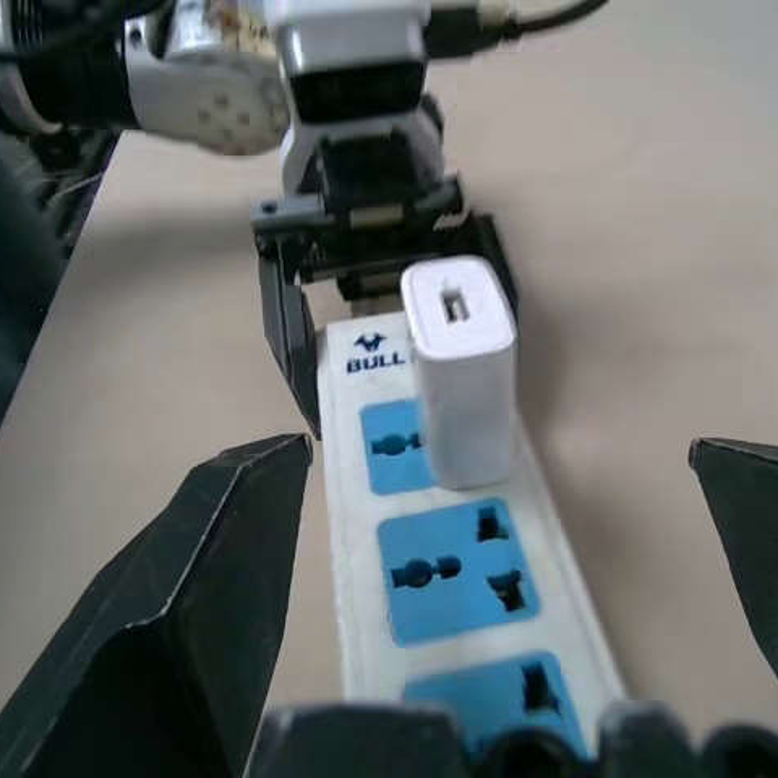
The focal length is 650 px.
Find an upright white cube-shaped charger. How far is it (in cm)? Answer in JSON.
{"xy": [461, 370], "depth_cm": 15.5}
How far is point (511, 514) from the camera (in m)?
0.174
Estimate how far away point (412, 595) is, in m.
0.158
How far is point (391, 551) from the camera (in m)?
0.166
